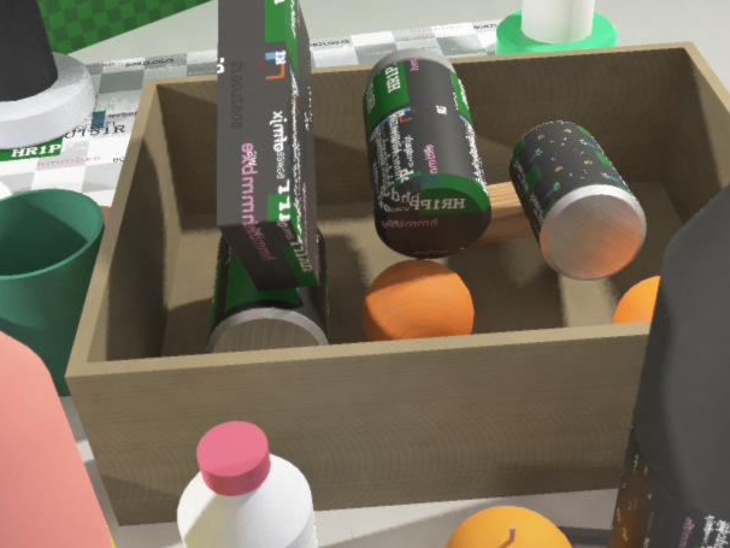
The camera is separated from the cup located at (49, 292) by 54.1 cm.
A string stretched from the jar located at (423, 157) to the bottle located at (246, 500) would measure 24.1 cm.
As the crow flies, the box located at (266, 134) to the cup located at (49, 292) is 16.3 cm.
Checking the spot at pixel (617, 186) against the bottle located at (246, 500), the farther from the camera turns out to be the spot at pixel (617, 186).
The jar located at (423, 157) sits 55.2 cm from the camera.
Judging by eye, the box located at (266, 134) is 49.0 cm from the camera.
Looking through the camera, the spot at pixel (706, 89) is about 64.2 cm away.
The camera is separated from the spot at pixel (115, 231) by 54.0 cm.
